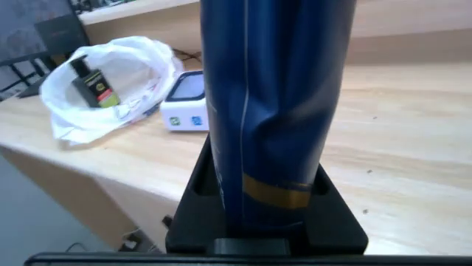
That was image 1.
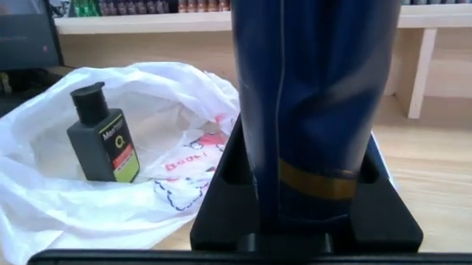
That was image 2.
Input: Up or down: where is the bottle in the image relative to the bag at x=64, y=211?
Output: up
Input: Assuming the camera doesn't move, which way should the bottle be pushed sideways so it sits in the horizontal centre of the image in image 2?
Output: right
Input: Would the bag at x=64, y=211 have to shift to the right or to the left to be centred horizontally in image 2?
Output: right
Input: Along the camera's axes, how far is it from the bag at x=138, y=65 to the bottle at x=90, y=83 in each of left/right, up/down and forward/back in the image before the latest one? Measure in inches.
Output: left: 2.6; down: 3.0; back: 4.5
